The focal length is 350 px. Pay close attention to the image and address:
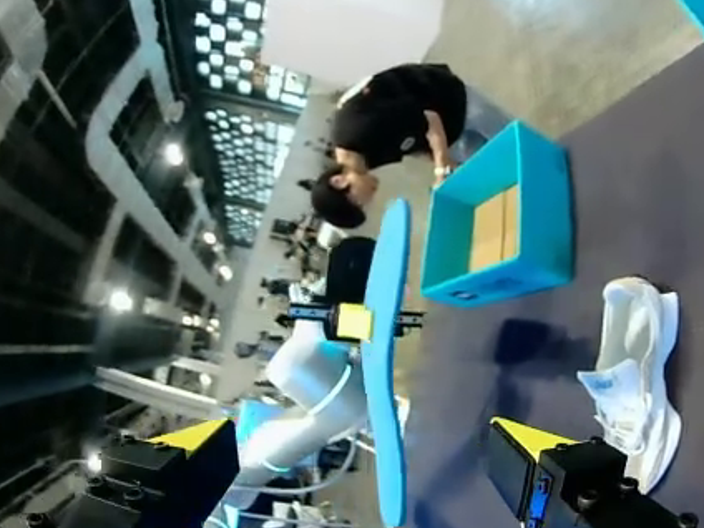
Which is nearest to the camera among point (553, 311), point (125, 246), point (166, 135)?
point (553, 311)

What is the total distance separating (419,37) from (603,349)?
19.291 ft

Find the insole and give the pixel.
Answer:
(389, 356)

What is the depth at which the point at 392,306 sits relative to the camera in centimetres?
23.1

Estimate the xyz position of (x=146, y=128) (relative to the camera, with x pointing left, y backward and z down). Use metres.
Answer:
(3.881, -5.479, -2.656)

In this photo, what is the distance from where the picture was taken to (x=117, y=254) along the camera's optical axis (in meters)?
5.588

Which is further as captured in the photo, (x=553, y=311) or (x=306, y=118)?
(x=306, y=118)

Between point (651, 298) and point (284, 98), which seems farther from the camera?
point (284, 98)

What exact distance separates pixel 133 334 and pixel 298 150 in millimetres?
5233

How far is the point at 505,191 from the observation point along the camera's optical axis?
807 millimetres

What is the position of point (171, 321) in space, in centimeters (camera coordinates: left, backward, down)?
(407.4, -707.0, 120.9)

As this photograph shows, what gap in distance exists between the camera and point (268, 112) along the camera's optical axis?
7036 mm

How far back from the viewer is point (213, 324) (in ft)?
24.231

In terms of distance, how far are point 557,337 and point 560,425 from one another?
6.19 inches

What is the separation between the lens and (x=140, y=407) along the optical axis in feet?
19.224

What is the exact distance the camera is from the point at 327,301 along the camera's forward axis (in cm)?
36.7

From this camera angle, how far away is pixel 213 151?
23.991 ft

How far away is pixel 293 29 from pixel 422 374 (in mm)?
5924
